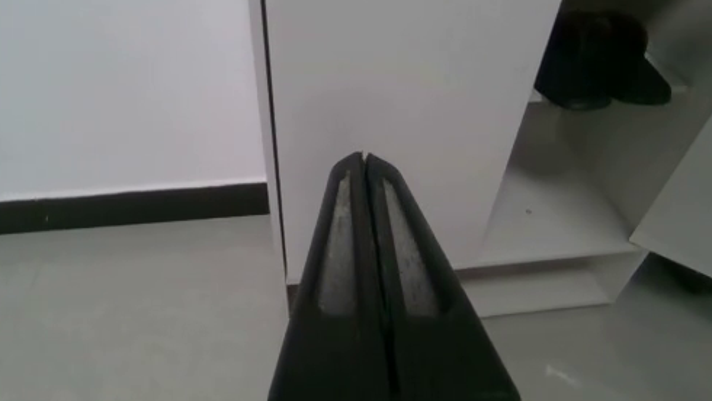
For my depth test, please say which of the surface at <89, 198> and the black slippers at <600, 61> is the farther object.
surface at <89, 198>
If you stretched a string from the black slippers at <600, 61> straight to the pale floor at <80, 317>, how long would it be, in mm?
746
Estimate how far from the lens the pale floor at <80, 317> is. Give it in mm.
655
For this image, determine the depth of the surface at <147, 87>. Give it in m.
0.629
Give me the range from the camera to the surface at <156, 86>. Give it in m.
0.630
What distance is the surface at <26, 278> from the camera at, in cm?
69.2
